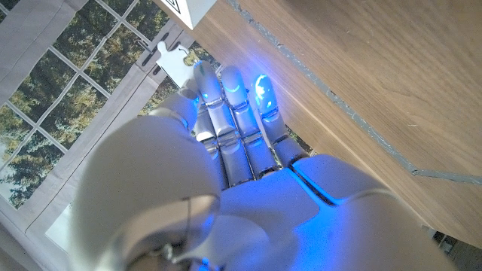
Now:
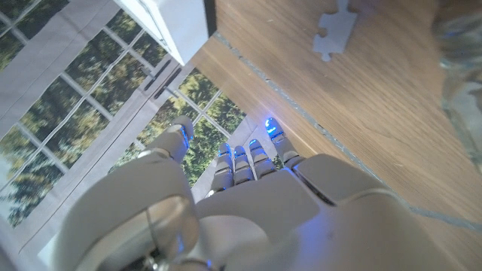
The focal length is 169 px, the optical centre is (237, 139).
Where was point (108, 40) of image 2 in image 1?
[98, 10]
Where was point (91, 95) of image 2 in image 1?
[85, 71]
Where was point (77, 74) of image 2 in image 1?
[68, 48]
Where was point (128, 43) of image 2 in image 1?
[121, 14]
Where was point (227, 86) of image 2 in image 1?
[230, 58]
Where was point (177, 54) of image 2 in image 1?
[187, 15]
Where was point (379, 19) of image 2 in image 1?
out of view
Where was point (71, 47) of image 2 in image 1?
[58, 18]
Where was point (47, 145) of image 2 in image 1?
[42, 125]
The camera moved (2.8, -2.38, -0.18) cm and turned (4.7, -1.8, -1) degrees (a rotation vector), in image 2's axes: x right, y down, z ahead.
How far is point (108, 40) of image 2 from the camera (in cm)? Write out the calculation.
In image 1: (98, 10)
Lens distortion: small, but non-square pixels can throw off triangulation
Depth by eye ≈ 56.6 cm
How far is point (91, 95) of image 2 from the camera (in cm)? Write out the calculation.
In image 1: (85, 71)
Lens distortion: small, but non-square pixels can throw off triangulation
Depth by eye ≈ 54.4 cm
